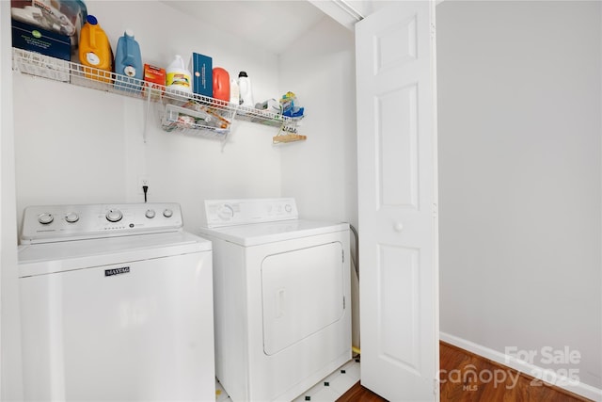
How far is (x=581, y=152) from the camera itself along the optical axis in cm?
143

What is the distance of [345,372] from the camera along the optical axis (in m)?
1.75

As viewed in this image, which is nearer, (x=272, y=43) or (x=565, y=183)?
(x=565, y=183)

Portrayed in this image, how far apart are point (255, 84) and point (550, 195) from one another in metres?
2.35

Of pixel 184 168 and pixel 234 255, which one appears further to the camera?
pixel 184 168

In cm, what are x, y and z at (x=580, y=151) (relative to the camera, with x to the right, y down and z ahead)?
(155, -28, 143)

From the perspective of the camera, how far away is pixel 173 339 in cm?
119

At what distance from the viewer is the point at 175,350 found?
47.4 inches

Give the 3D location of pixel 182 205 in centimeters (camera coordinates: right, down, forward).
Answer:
(-90, 4, 198)

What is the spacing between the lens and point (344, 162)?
2.04 meters

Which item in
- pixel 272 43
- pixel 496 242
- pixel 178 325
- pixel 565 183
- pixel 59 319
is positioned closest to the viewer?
pixel 59 319

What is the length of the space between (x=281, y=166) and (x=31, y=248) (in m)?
1.84

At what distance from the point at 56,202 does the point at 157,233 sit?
1.94 ft

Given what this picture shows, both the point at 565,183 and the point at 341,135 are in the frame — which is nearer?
the point at 565,183

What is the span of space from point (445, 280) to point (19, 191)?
110 inches

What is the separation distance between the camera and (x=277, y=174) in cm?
259

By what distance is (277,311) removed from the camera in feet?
4.68

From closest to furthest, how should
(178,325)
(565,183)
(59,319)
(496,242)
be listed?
1. (59,319)
2. (178,325)
3. (565,183)
4. (496,242)

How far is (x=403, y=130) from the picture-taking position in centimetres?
138

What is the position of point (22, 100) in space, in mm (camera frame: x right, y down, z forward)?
(-1537, -555, 1427)

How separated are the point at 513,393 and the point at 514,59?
2001 mm

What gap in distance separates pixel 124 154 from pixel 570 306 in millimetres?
2900

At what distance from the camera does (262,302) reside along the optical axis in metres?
1.37
